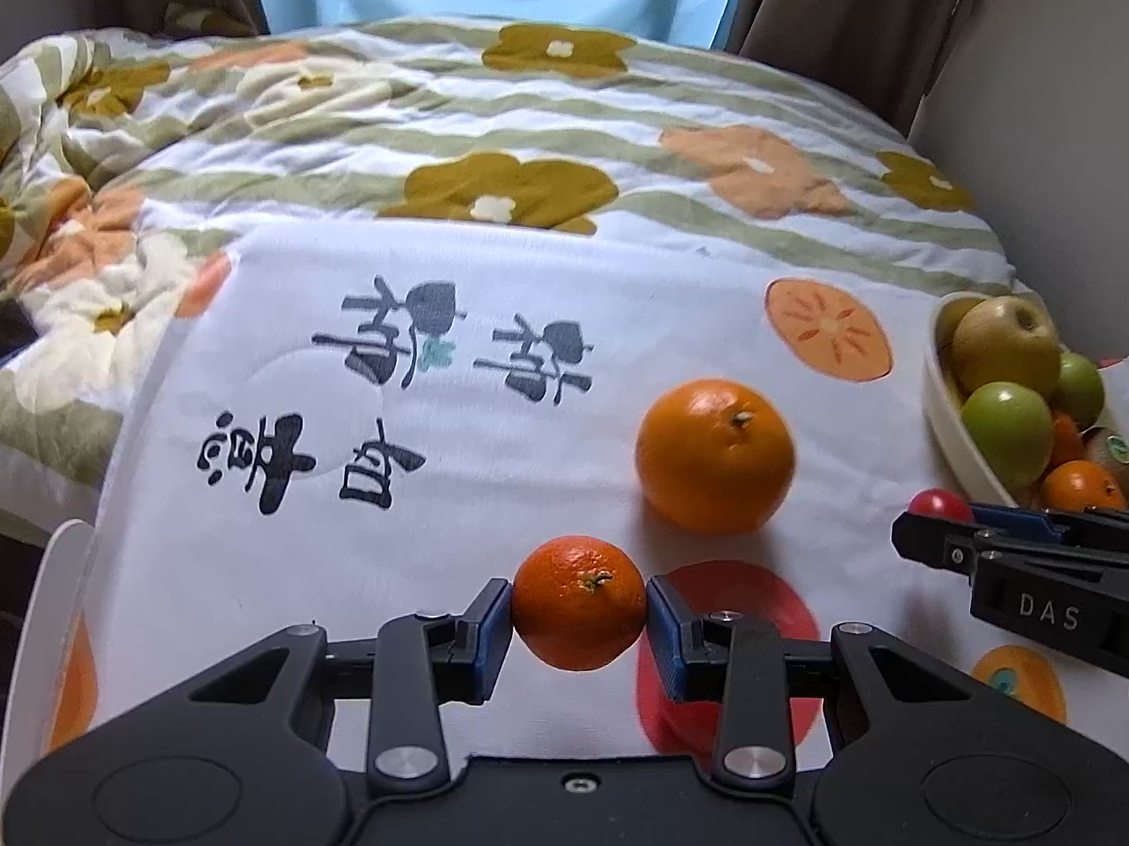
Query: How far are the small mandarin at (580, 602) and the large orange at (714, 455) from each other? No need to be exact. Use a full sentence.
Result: The 3D distance between the small mandarin at (580, 602) and the large orange at (714, 455) comes to 9 cm.
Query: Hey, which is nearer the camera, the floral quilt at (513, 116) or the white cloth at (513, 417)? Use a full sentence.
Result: Comparing the floral quilt at (513, 116) and the white cloth at (513, 417), the smaller distance from the camera belongs to the white cloth.
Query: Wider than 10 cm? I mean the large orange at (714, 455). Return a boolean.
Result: False
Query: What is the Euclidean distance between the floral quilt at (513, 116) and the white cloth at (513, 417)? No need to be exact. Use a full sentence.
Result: The distance separating the floral quilt at (513, 116) and the white cloth at (513, 417) is roughly 71 cm.
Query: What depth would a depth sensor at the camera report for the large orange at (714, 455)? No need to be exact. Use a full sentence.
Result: By my estimate, the large orange at (714, 455) is 20 cm from the camera.
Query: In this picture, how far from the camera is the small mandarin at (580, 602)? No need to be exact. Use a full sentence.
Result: From where the picture was taken, the small mandarin at (580, 602) is about 13 cm away.
